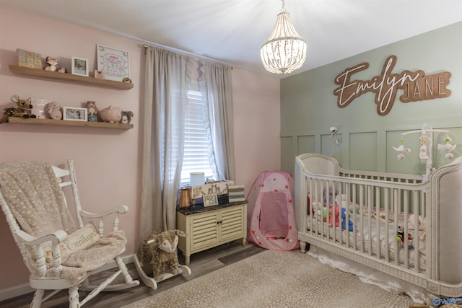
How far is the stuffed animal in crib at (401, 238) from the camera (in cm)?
178.8
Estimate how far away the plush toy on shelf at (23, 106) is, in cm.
176.0
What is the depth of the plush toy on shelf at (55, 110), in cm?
191.2
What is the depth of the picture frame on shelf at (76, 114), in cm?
200.6
